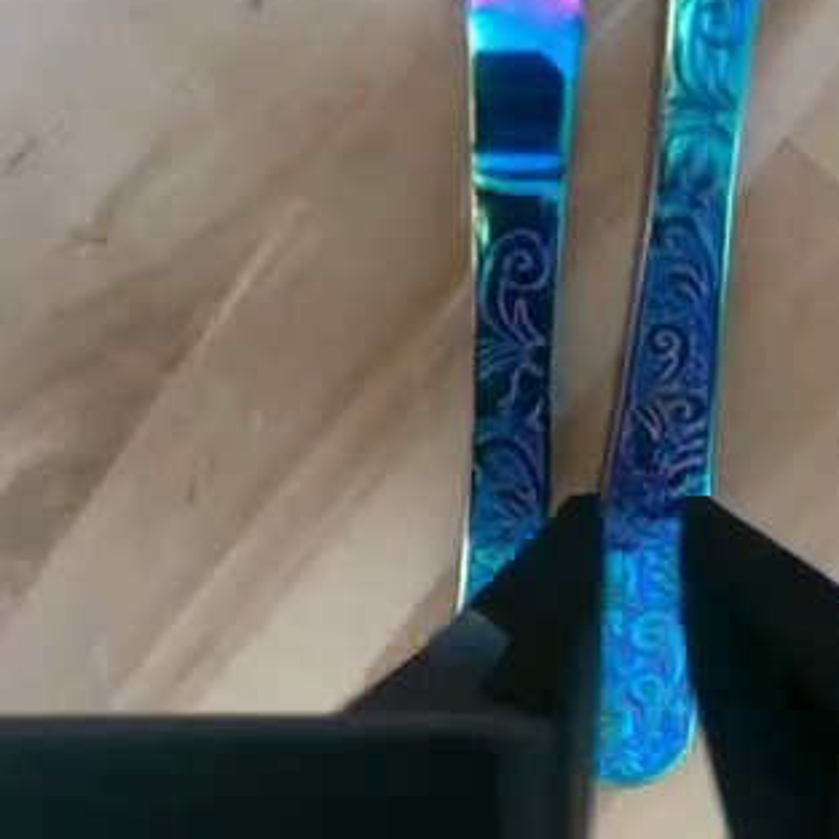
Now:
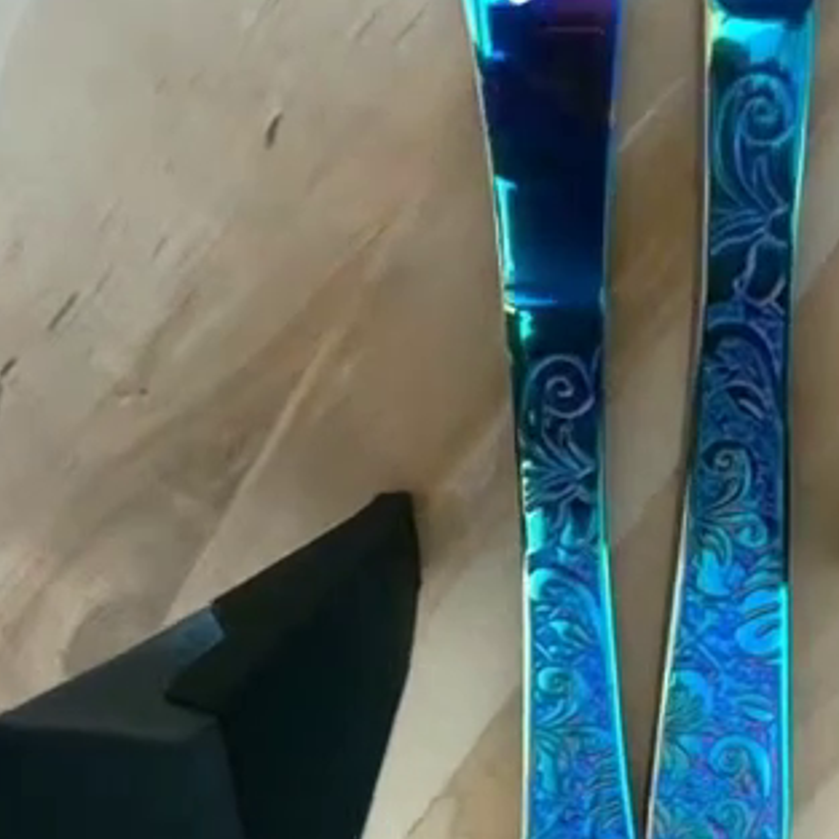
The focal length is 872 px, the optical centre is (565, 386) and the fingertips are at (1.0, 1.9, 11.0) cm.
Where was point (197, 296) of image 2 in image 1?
[167, 148]
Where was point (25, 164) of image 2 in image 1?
out of view
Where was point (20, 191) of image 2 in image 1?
out of view
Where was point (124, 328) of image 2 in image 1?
[88, 173]
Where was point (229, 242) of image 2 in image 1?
[205, 98]
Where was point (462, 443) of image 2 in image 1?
[416, 319]
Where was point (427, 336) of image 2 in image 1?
[392, 211]
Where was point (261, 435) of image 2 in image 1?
[217, 298]
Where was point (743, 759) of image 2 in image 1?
[662, 635]
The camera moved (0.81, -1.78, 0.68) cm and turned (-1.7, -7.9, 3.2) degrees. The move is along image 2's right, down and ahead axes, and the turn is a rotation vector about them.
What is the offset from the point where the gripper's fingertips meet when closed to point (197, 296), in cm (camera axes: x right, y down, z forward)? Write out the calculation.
In image 1: (167, 148)
Lens distortion: small
Corrected for the turn = (167, 148) rotated by (1.7, 7.9, -3.2) degrees = (289, 151)
Disparity in y = 151 - 296 = -145 px
Pixels from centre = 151 - 386 = -235 px
Depth = (focal length * move down - pixels from centre * move ahead) / disparity = (872 * (-1.78) - (-235) * 0.68) / (-145) = (-1552.16 - (-159.8)) / (-145) = -1392.36 / (-145) = 9.6 cm
Right of the camera = (x - centre x) * depth / focal length = (197 - 565) * 9.6 / 872 = -4.1 cm
Down from the camera = (y - centre y) * depth / focal length = (296 - 386) * 9.6 / 872 = -1.0 cm
Offset = (right, down, depth) - fingertips = (-4.1, -1.0, 9.6) - (1.0, 1.9, 11.0) = (-5.1, -2.9, -1.4) cm
Would the fingertips close on that exact spot? no
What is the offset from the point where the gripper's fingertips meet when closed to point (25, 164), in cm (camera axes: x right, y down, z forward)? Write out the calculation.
In image 1: out of view, so can't triangulate
Estimated depth: about 9.3 cm
Right of the camera = (x - centre x) * depth / focal length = (25 - 565) * 9.3 / 872 = -5.8 cm
Down from the camera = (y - centre y) * depth / focal length = (164 - 386) * 9.3 / 872 = -2.4 cm
Offset = (right, down, depth) - fingertips = (-5.8, -2.4, 9.3) - (1.0, 1.9, 11.0) = (-6.8, -4.3, -1.7) cm
Would the fingertips close on that exact spot? no
